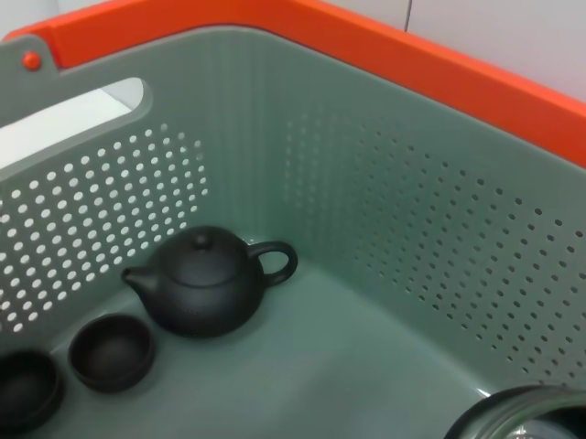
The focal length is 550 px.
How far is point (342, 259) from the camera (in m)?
0.384
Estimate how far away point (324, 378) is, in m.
0.348
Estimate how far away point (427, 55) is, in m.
0.261
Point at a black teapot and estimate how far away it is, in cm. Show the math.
Pixel: (200, 287)
Edge pixels: (152, 318), (263, 242)
Size in pixels = √((263 - 152)² + (318 - 242)²) = 135 px
True size ≈ 8.8 cm
Depth = focal length × true size / size in pixels = 550 × 8.8 / 135 = 35.9 cm
